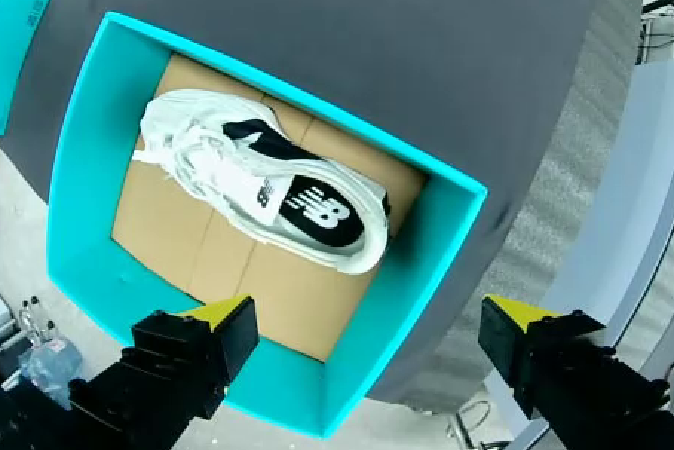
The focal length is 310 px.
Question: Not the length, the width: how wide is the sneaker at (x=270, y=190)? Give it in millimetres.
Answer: approx. 88 millimetres

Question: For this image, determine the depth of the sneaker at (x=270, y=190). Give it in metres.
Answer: approx. 0.248 metres

